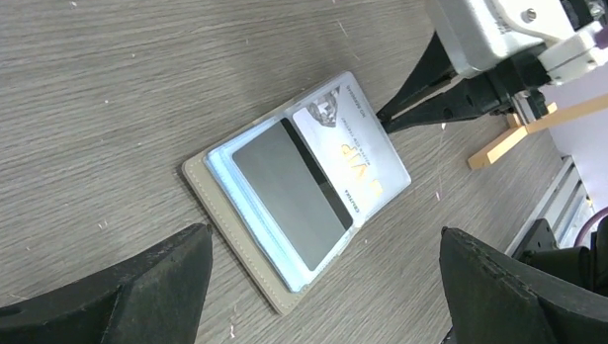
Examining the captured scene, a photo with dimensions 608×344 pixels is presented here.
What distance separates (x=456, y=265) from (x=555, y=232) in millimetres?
503

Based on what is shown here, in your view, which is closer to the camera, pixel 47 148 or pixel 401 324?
pixel 47 148

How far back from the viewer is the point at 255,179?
0.824 feet

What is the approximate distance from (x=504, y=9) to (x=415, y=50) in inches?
10.90

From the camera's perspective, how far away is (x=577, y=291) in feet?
0.279

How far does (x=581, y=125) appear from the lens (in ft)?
2.058

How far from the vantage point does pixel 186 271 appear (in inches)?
4.92

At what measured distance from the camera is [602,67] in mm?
577

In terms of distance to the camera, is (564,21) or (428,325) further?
(428,325)

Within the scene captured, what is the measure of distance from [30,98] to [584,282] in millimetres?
444

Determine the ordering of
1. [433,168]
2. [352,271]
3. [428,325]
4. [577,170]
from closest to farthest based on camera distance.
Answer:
[352,271] → [428,325] → [433,168] → [577,170]

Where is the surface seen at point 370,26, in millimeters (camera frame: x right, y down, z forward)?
(61, -133, 391)

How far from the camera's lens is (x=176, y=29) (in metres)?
0.260

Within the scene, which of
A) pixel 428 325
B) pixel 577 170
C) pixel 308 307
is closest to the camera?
pixel 308 307

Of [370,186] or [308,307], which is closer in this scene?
[308,307]

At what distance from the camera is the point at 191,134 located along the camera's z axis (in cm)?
24.6

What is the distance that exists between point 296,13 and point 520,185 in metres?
0.351

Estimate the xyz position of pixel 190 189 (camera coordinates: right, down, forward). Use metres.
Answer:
(-0.061, 0.010, 0.237)

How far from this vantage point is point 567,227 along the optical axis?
0.564m

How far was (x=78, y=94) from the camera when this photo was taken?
0.705ft

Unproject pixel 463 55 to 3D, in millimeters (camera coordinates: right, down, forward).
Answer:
(68, -49, 179)

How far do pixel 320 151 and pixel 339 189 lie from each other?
28 mm

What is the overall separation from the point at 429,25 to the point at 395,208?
0.774 ft
